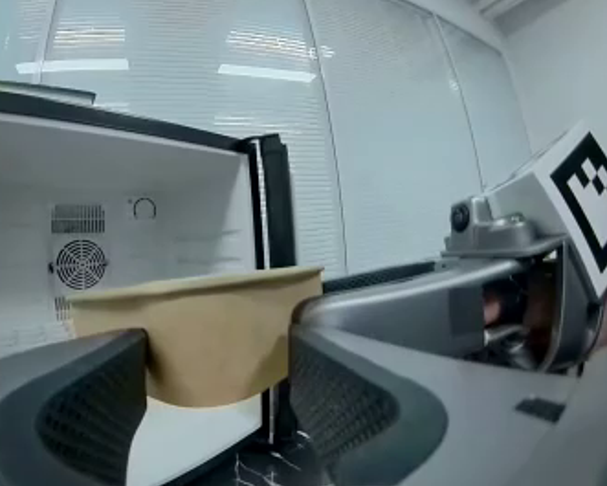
From the lens, the surface at 8,10 is about 15.8in away.
distance from the surface at 301,222 to the surface at 349,395 is roughly 36.2in
The z-distance from the camera to the surface at 349,395 is 3.6in.
From the camera, the surface at 397,252 is more distant than the surface at 22,340 by 38.6in.
The extra depth of the surface at 301,222 over the surface at 395,325 is 35.2in.
Straight-line distance, the surface at 22,340 to the surface at 8,10: 48.5in.
The distance from the camera to the surface at 297,362 is 4.7in.
